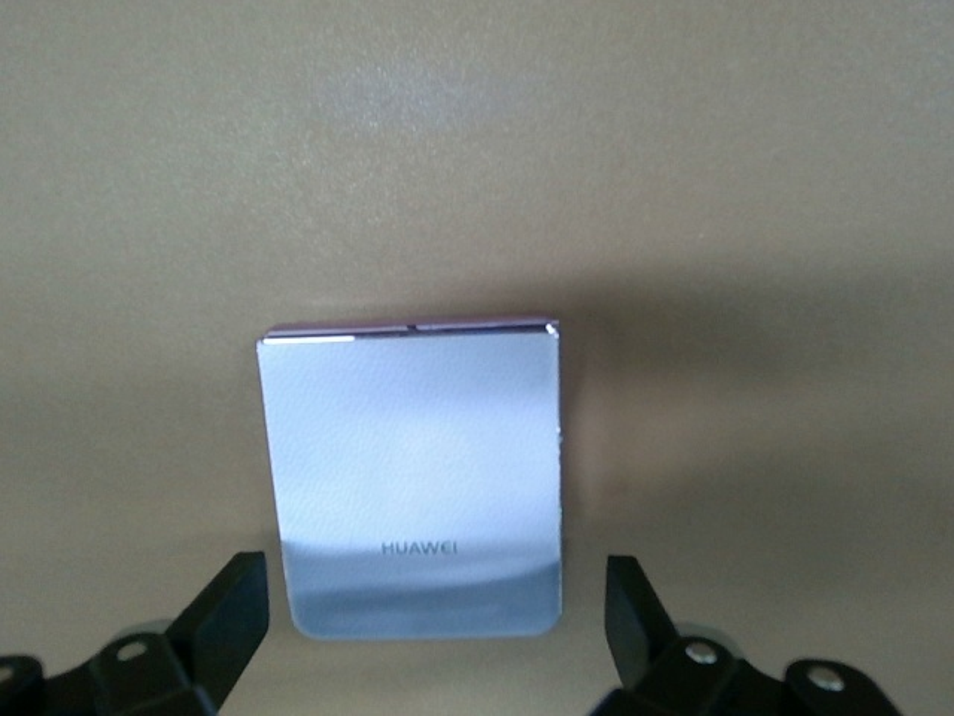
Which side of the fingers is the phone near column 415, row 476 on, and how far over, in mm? 5 to the left
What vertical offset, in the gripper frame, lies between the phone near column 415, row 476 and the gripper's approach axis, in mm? 34 up
